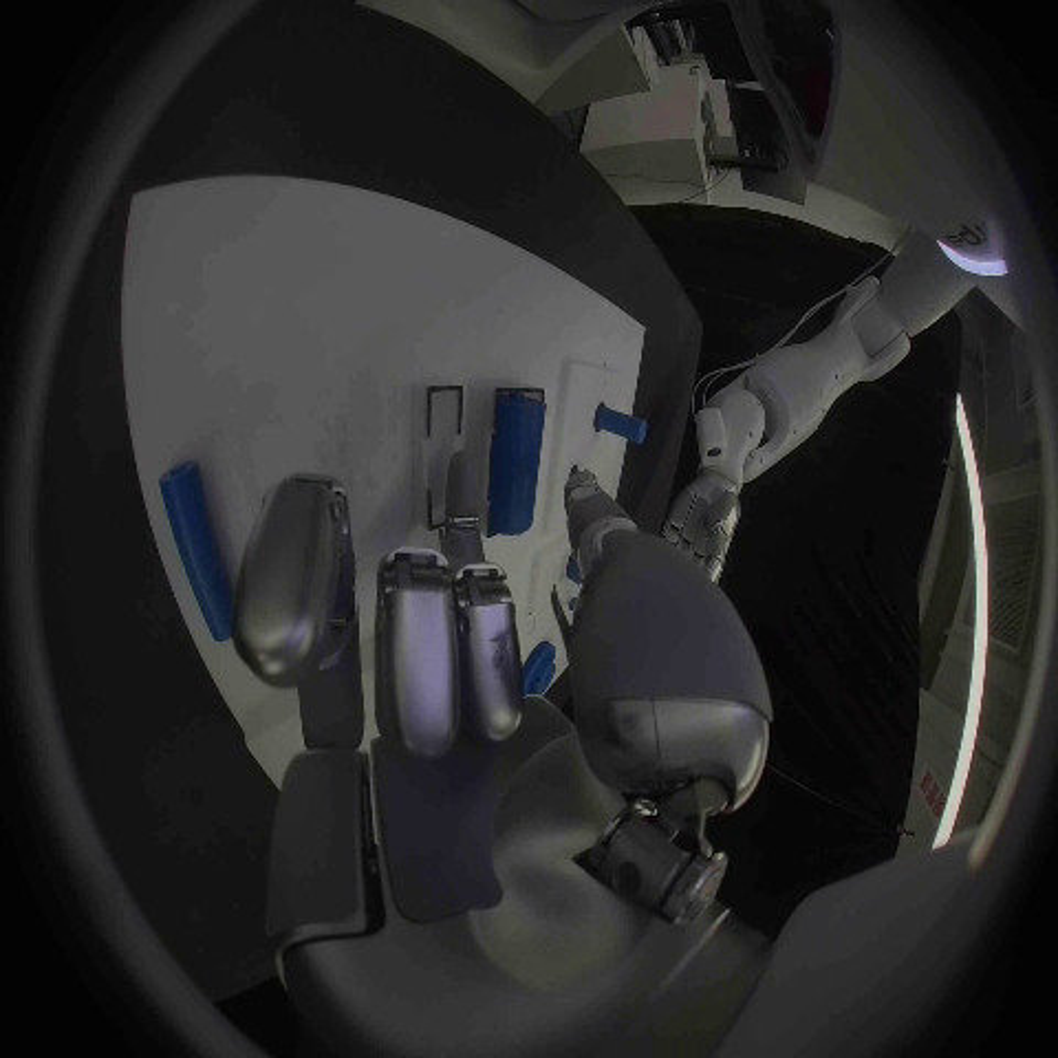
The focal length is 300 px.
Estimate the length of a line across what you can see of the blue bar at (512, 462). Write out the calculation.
Actual size: about 2.6 cm
Edges: (491, 460), (539, 465)
Apparent size = sqrt((539 - 491)^2 + (465 - 460)^2) = 48 px
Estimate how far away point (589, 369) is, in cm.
21.7
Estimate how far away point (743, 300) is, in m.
0.878
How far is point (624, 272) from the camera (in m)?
0.231
